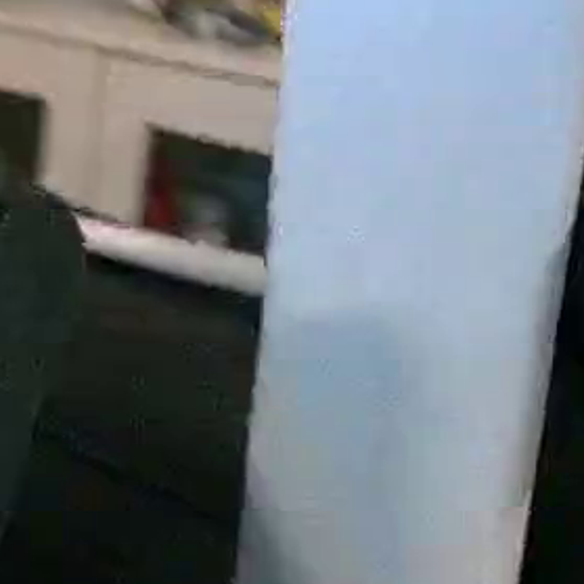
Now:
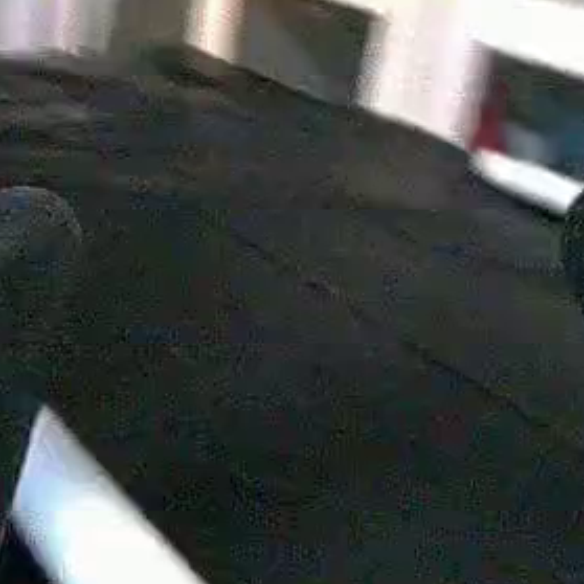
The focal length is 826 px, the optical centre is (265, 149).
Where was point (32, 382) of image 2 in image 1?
on the gripper
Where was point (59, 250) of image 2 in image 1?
on the gripper
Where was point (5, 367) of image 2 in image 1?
on the gripper
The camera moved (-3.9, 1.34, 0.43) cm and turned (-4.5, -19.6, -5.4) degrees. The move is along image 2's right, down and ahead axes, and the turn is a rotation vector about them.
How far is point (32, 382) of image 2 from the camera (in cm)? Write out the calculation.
Match in image 1: it moves with the camera, so can't triangulate
Depth by eye: about 8.2 cm
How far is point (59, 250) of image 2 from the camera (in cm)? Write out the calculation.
Match in image 1: it moves with the camera, so can't triangulate
Depth by eye: about 8.9 cm
